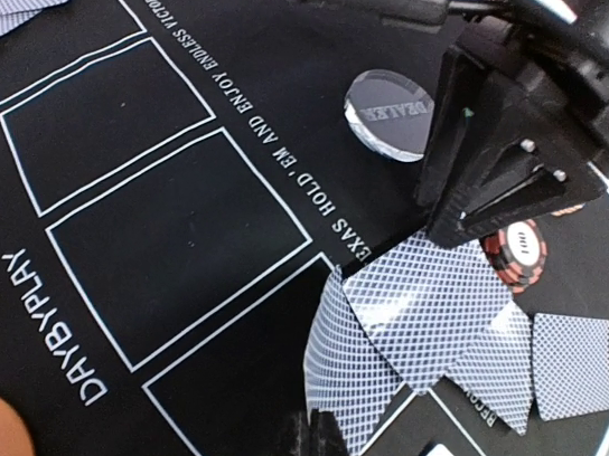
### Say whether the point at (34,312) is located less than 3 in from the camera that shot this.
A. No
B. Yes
A

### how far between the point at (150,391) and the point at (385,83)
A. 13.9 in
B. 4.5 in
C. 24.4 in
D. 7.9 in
D

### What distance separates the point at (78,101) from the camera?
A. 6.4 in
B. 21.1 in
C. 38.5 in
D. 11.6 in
A

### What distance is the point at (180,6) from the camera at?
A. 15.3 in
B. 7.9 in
B

